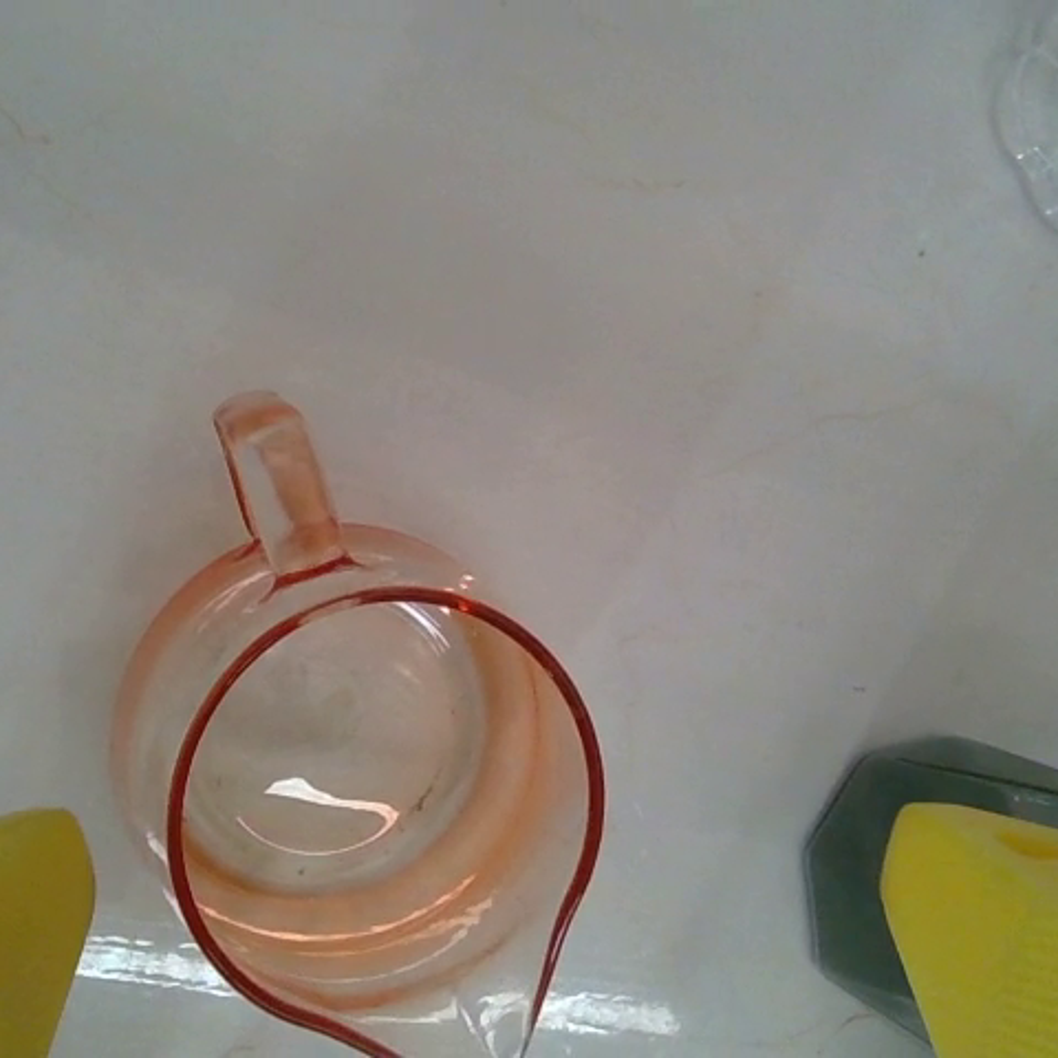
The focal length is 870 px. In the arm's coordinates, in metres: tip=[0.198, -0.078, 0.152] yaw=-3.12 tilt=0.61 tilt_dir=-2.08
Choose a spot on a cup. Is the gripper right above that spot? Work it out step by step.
Cup: at (355, 759)
Going straight down, the gripper lands at: (306, 700)
Offset right in the picture ≈ 0.013 m
Offset up in the picture ≈ -0.016 m
Picture right, in the arm's axes = (cos(yaw), sin(yaw)) = (cos(-3.12), sin(-3.12)) = (-1.000, -0.022)
Picture up, in the arm's axes = (-sin(yaw), cos(yaw)) = (0.022, -1.000)
Move = offset right × picture right + offset up × picture up = 0.013 × (-1.000, -0.022) + (-0.016) × (0.022, -1.000) = (-0.013, 0.016) m
Goal = tip + move = (0.198, -0.078) + (-0.013, 0.016) = (0.185, -0.062) m
Length of the move = √((-0.013)² + 0.016²) = 0.021 m
Lined up (within 0.02 m)? 0.021 ≥ 0.02, so no
